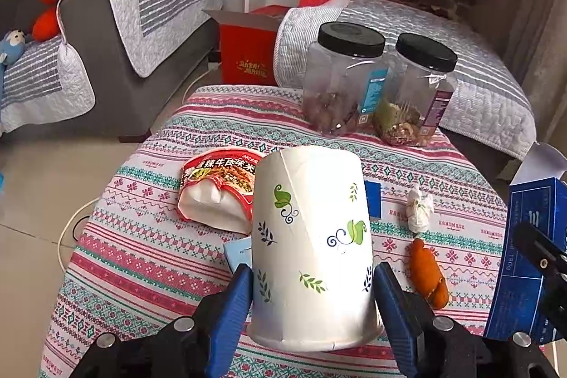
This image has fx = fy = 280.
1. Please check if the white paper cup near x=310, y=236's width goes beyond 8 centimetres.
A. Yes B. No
B.
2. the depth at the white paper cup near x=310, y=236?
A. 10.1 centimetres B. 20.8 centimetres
A.
